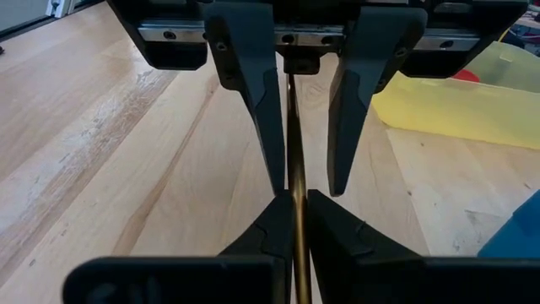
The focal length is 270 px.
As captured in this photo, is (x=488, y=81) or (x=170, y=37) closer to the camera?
(x=170, y=37)

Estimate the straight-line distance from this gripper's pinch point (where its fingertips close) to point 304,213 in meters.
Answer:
0.011

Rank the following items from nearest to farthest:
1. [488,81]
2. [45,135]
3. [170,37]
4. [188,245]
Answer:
[170,37] < [188,245] < [45,135] < [488,81]

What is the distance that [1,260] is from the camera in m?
0.136

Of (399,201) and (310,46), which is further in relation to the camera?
(399,201)

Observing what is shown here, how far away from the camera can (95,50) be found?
0.320 meters

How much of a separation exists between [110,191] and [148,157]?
0.038 metres

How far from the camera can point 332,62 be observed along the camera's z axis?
423 mm

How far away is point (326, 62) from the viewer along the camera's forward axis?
416 mm

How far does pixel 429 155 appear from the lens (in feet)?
0.908

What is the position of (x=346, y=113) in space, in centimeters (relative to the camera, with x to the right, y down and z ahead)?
(3.3, -1.7, 12.0)

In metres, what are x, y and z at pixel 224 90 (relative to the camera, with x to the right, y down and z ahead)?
(-0.052, -0.069, 0.303)

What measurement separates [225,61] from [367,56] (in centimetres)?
6.5

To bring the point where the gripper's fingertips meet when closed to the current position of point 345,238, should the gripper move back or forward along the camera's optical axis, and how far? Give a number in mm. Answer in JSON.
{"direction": "back", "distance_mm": 43}

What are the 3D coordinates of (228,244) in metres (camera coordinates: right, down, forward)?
(-0.027, 0.055, 0.166)

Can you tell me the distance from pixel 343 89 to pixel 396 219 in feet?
0.426

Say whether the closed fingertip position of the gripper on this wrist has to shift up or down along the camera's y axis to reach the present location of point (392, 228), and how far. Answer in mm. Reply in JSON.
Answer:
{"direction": "down", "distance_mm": 36}

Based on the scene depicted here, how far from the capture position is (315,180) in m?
0.221

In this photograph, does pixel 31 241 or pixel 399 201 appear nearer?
pixel 31 241

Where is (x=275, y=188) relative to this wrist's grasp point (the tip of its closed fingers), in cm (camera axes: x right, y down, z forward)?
(-0.9, -0.3, 1.1)

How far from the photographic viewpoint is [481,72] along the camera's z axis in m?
0.431

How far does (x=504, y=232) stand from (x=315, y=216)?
163 millimetres

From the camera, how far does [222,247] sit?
163 millimetres

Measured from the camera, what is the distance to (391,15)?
4.57 inches

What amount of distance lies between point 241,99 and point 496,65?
1.344 feet

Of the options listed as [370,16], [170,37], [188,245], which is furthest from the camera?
[188,245]

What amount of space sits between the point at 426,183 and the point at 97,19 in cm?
47.5
